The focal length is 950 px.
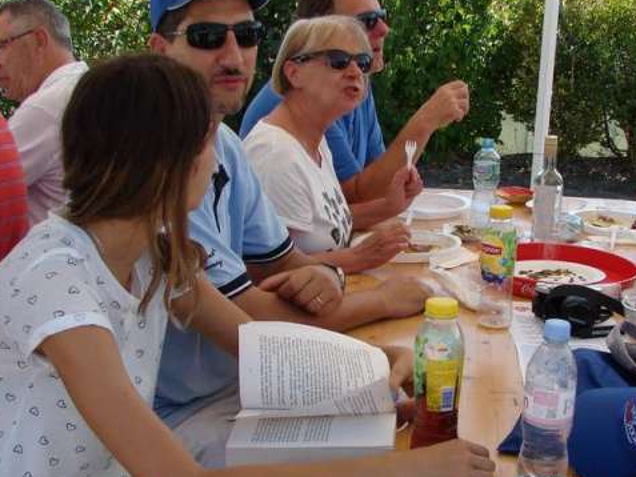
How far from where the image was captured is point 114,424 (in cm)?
147

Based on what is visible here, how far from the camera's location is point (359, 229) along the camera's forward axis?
3.44 m

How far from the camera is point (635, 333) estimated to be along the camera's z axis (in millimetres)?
2045

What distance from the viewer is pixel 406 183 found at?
129 inches

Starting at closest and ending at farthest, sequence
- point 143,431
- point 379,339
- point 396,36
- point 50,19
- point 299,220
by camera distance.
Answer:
point 143,431, point 379,339, point 299,220, point 50,19, point 396,36

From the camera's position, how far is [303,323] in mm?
2320

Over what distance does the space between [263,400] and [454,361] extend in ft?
1.14

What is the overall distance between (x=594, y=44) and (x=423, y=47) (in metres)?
1.36

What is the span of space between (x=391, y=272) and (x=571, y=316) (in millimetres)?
700

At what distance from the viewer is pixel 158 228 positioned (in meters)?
1.70

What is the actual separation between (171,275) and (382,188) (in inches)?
80.6

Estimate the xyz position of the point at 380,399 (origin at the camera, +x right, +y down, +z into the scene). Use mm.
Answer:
(111, 283, 1680)

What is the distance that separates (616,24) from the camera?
7161mm

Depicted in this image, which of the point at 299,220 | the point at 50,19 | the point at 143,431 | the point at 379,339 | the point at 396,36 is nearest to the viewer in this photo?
the point at 143,431

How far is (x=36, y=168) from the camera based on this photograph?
3410 mm

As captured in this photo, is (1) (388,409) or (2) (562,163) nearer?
(1) (388,409)

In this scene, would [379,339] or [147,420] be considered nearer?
[147,420]

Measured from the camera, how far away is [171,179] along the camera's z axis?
168 centimetres

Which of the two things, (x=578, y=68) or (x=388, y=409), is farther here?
(x=578, y=68)

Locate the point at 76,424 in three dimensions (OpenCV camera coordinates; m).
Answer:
(-0.40, 0.31, 1.65)

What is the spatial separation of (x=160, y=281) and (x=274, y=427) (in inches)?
14.1

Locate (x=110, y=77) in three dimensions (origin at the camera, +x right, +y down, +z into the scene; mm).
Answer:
(-361, -280, 1684)

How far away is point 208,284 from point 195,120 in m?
0.52
